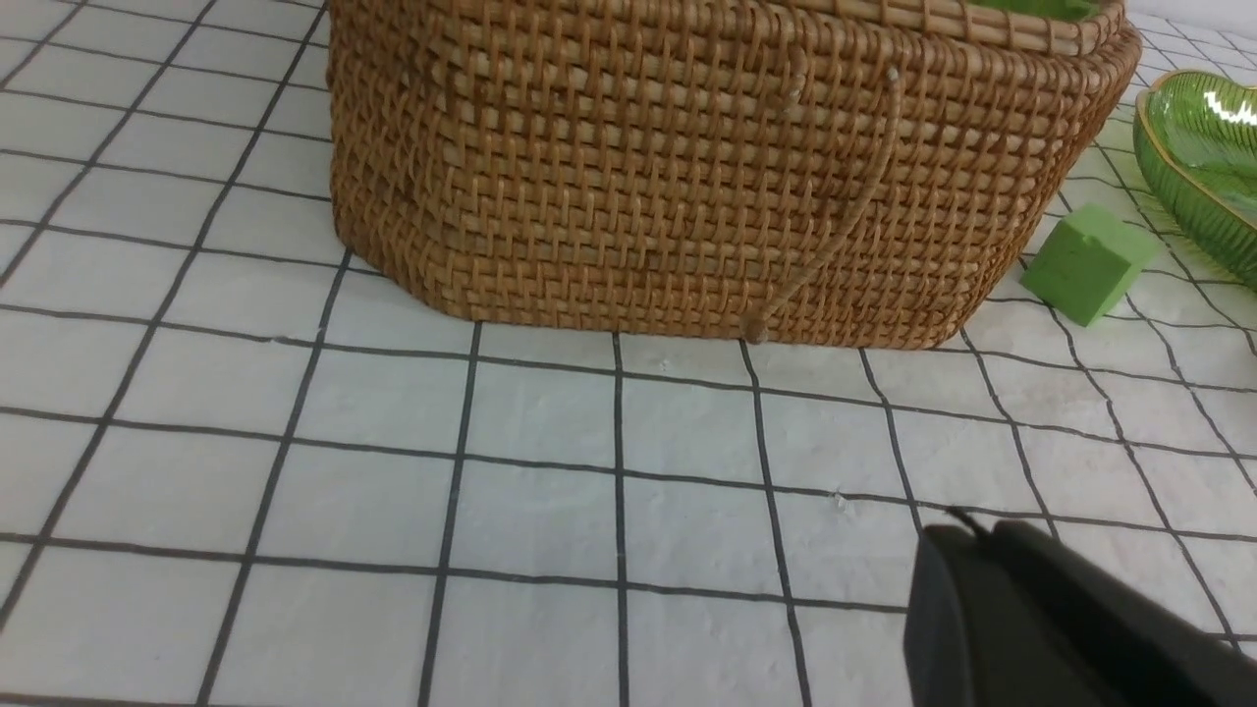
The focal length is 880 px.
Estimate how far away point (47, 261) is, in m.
0.288
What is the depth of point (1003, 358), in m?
0.361
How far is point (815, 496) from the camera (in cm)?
28.7
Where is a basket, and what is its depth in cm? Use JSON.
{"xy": [688, 177], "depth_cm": 28.0}
